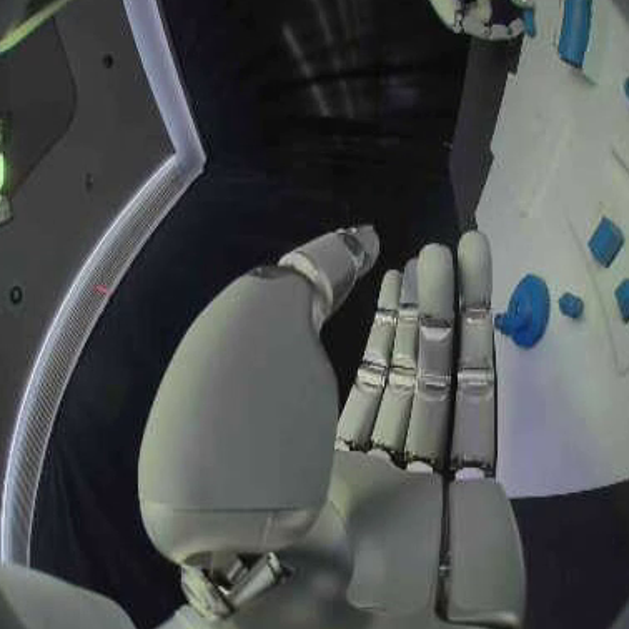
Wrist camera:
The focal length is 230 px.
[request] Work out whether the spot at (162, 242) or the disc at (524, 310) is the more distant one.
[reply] The spot at (162, 242)
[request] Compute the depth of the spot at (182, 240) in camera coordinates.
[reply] 105.5 cm
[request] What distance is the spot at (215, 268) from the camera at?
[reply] 92.9 cm
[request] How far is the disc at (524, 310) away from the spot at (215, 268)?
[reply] 101.1 cm
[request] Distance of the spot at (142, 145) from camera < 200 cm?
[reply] Yes
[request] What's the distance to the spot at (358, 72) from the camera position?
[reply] 86.5 cm
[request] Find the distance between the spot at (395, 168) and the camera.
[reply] 107.2 cm
